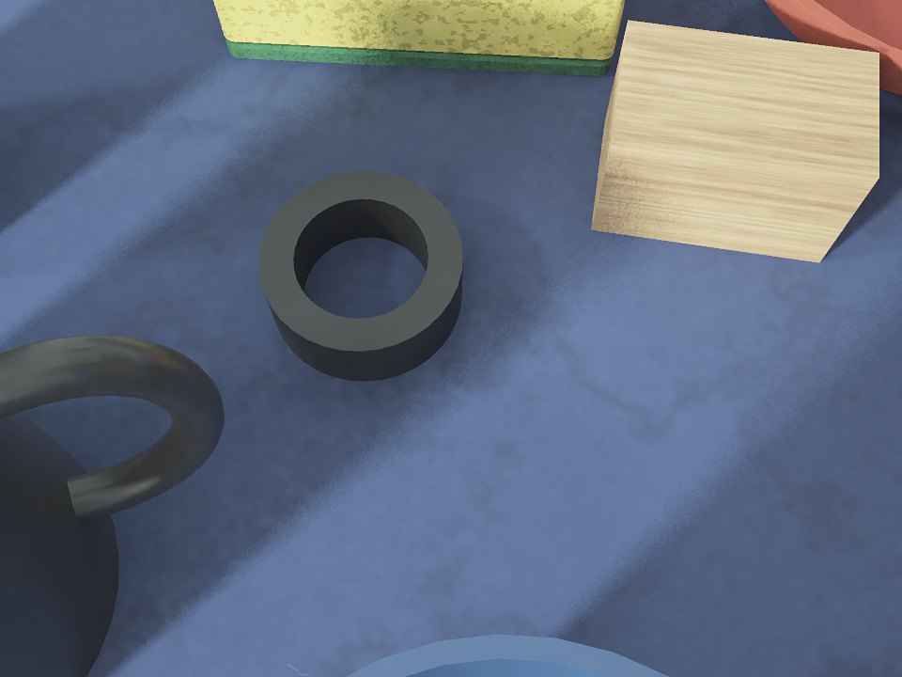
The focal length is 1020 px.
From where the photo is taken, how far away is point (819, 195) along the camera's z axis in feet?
0.772

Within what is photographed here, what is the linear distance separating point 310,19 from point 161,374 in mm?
136

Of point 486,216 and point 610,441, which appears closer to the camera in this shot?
point 610,441

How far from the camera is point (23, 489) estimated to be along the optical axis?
0.594 feet

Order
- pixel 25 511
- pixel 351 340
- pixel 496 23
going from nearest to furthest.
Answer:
pixel 25 511, pixel 351 340, pixel 496 23

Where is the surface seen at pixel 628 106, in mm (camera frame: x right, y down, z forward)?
(40, -53, 233)

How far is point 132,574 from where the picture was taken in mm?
231

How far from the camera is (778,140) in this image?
230 millimetres

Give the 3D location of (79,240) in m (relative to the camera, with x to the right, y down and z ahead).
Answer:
(-0.097, -0.026, 0.266)

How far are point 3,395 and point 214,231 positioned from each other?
0.117m

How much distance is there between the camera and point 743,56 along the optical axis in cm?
23.9

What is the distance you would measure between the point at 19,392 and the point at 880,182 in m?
0.220

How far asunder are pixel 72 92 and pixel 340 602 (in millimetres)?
161

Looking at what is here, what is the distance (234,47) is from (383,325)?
0.336 ft

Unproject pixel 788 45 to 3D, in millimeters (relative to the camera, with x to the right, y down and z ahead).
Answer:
(79, -69, 240)

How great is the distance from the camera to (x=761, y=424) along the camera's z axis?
24.5 cm

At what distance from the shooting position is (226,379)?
0.250 m

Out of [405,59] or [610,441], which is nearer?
[610,441]

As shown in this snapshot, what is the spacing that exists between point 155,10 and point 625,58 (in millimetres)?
142

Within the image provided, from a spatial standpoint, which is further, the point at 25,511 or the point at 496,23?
the point at 496,23

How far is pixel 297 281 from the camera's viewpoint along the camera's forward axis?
239 mm

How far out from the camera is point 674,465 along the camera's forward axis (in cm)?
24.1

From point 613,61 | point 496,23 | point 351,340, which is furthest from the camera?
point 613,61
